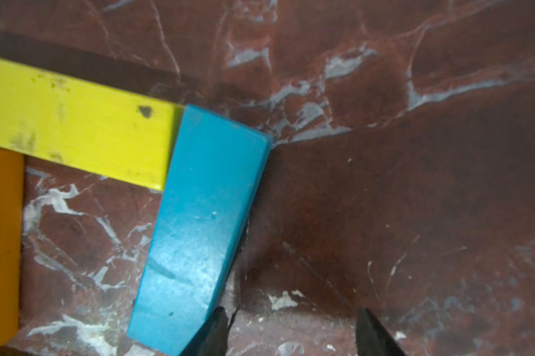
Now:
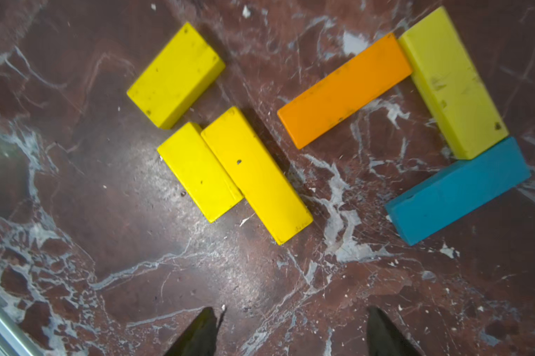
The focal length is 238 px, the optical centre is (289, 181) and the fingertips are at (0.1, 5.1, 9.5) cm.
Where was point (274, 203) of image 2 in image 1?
out of view
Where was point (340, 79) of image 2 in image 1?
out of view
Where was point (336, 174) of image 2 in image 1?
[77, 324]
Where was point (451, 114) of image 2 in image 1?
[79, 153]
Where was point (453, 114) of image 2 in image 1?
[80, 151]
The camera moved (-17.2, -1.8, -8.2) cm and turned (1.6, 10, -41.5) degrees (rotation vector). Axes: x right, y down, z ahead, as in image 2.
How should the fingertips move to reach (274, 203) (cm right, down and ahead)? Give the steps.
Same point in image 1: out of view, so can't triangulate
Estimated depth ≈ 16.2 cm
Right of the camera = (x - centre x) · depth / focal length = (274 - 289) · 16.2 / 238 = -1.0 cm
Down from the camera = (y - centre y) · depth / focal length = (203 - 181) · 16.2 / 238 = 1.5 cm
From the fingertips = (right, down, depth) - fingertips = (-1.0, 1.5, 16.2) - (0.1, 5.1, 9.5) = (-1.1, -3.6, 6.7) cm
Would closing now pinch that exact spot? no
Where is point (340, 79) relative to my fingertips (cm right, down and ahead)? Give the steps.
Same point in image 1: out of view, so can't triangulate
Estimated depth ≈ 15.4 cm
Right of the camera ≈ 3.3 cm
Down from the camera ≈ -6.2 cm
From the fingertips = (right, down, depth) - fingertips = (3.3, -6.2, 15.4) - (0.1, 5.1, 9.5) = (3.2, -11.3, 5.9) cm
Would closing now pinch that exact spot? no
